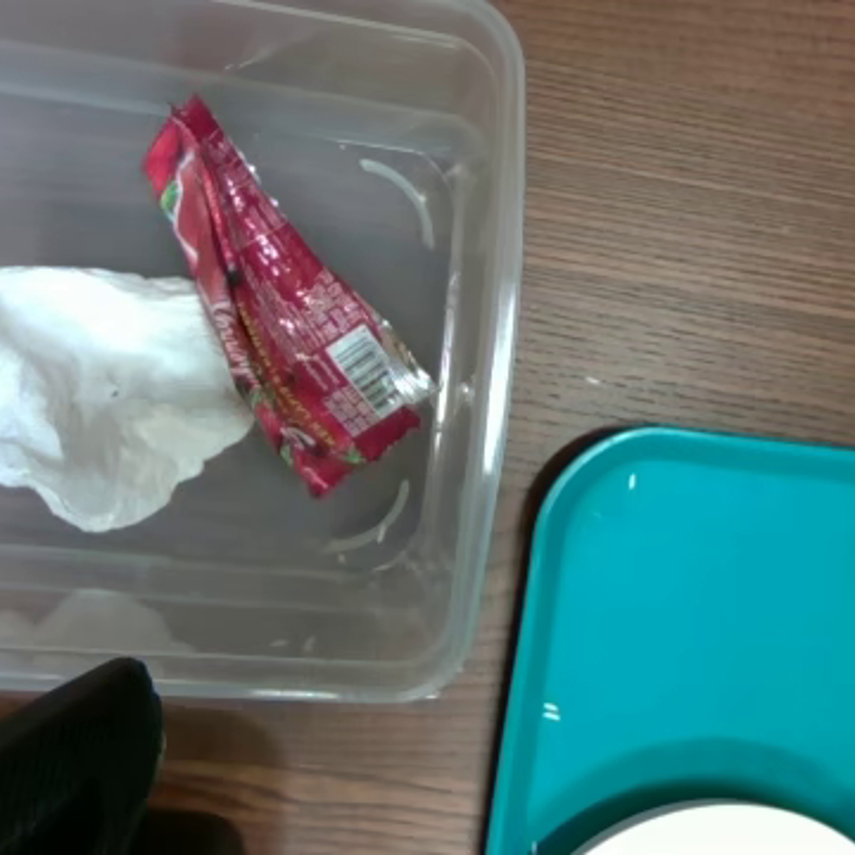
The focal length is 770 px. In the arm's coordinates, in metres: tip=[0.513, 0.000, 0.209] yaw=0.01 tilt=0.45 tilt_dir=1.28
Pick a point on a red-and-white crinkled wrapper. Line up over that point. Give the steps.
Red-and-white crinkled wrapper: at (333, 383)
Where the gripper would land: (465, 546)
Offset right in the picture ≈ -0.043 m
Offset up in the picture ≈ 0.045 m
Picture right, in the arm's axes = (cos(yaw), sin(yaw)) = (cos(0.01), sin(0.01)) = (1.000, 0.010)
Picture up, in the arm's axes = (-sin(yaw), cos(yaw)) = (-0.010, 1.000)
Move = offset right · picture right + offset up · picture up = -0.043 · (1.000, 0.010) + 0.045 · (-0.010, 1.000) = (-0.043, 0.045) m
New position = tip + move = (0.513, 0.000) + (-0.043, 0.045) = (0.470, 0.045) m
Length of the move = √((-0.043)² + 0.045²) = 0.062 m
Lined up already (within 0.02 m)? 0.062 ≥ 0.02, so no
